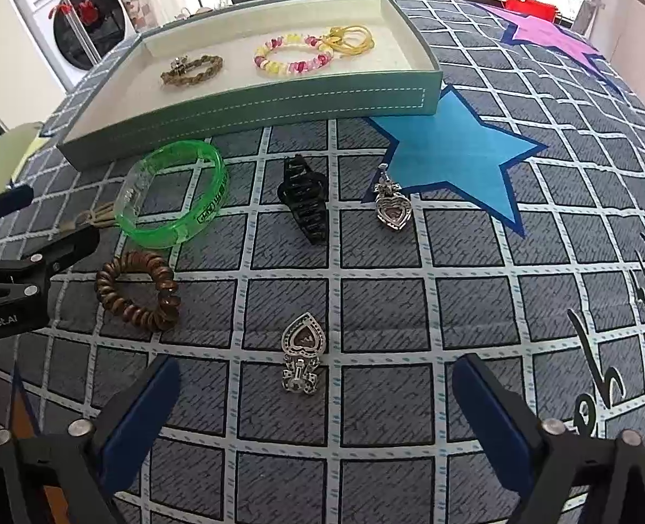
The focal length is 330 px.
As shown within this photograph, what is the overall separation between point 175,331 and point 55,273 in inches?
3.01

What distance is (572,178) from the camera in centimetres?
16.2

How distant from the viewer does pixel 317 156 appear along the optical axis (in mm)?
185

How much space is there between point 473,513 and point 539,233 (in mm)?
140

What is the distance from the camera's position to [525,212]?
0.15 m

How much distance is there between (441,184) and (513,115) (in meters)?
0.10

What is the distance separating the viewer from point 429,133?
187mm

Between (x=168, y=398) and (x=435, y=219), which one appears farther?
(x=435, y=219)

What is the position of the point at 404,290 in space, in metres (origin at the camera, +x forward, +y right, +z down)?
(0.142, 0.036, 0.012)

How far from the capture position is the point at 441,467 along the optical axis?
105 mm

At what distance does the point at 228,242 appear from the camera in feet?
0.54

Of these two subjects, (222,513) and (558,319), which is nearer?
(222,513)

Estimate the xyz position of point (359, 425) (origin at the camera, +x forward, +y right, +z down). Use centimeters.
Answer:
(11.7, 1.5, 6.4)

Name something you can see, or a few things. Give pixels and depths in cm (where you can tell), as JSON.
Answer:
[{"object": "braided bracelet", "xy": [196, 68]}, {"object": "pink-yellow bead bracelet", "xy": [291, 68]}, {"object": "blue star", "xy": [451, 151], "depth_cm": 17.9}, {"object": "green tray", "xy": [243, 113], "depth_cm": 19.0}, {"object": "silver heart earring", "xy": [301, 354], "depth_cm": 12.9}]

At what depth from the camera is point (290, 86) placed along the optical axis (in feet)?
0.57

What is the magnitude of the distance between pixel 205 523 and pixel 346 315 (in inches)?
4.46

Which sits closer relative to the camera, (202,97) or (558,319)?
(558,319)

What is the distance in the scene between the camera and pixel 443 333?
5.15 inches
